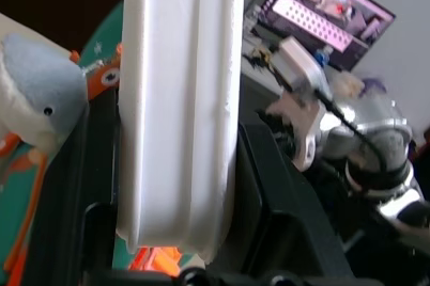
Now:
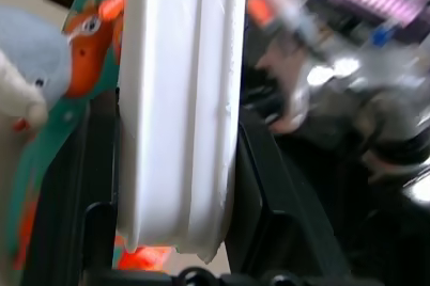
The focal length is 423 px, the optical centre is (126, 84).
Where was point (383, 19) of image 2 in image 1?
[320, 46]
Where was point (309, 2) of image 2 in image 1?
[255, 27]
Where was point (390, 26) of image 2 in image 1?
[327, 52]
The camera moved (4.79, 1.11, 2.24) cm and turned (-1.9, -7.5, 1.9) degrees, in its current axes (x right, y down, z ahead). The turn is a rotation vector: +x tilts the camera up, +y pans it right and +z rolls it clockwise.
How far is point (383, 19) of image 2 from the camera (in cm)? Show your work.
Same point in image 1: (320, 46)
Lens distortion: too large to triangulate
Estimated depth: about 251.1 cm
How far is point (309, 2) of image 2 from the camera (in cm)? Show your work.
Same point in image 1: (255, 27)
Lens distortion: small
Corrected for the turn = (255, 27) rotated by (1.9, 7.5, -1.9) degrees = (317, 4)
Disparity in x = 317 - 309 = 8 px, too small to triangulate
Estimated depth: about 254.5 cm
